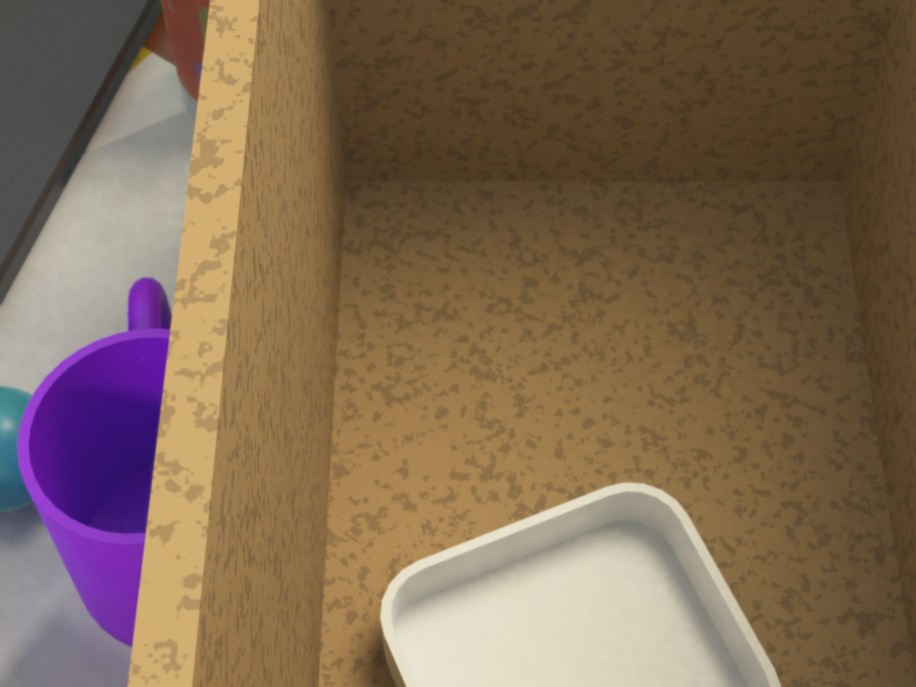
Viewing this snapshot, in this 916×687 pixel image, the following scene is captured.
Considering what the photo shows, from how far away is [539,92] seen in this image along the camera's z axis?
0.55 m

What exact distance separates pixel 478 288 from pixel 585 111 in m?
0.07

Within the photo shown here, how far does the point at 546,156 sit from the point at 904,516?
0.586ft

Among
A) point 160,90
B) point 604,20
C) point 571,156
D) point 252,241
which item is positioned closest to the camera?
point 252,241

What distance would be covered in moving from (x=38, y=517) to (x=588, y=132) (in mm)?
227

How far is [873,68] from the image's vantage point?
539 millimetres

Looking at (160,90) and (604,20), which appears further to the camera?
(160,90)

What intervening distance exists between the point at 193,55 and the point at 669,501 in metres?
0.23

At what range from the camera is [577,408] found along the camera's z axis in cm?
53.9

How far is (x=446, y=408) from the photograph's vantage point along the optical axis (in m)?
0.54

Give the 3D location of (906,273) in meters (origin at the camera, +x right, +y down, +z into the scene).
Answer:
(0.138, -0.021, 0.499)

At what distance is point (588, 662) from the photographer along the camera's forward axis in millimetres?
488

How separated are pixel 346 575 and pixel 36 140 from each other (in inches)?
8.09

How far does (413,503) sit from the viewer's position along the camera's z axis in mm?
521

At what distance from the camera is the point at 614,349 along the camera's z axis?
0.55 m

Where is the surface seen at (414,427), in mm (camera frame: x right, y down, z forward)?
(-14, 28, 535)

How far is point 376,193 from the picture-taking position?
1.929 feet

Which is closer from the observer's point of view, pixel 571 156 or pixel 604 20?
pixel 604 20

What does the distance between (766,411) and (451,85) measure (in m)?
0.15

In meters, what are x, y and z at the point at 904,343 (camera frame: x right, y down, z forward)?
(0.138, 0.000, 0.501)

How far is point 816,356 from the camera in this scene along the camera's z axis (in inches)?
21.66

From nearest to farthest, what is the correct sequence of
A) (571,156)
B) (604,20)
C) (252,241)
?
(252,241)
(604,20)
(571,156)
